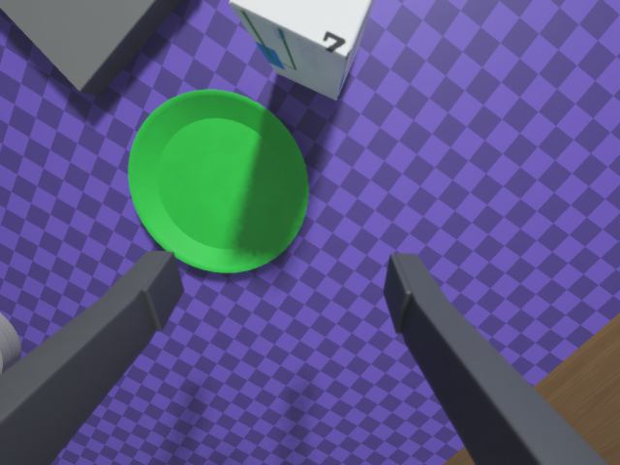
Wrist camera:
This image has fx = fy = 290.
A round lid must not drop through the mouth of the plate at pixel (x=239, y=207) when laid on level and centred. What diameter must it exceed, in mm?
130
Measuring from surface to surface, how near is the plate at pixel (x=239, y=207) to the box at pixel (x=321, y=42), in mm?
23
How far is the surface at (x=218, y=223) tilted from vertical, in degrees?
90
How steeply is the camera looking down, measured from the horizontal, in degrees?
73
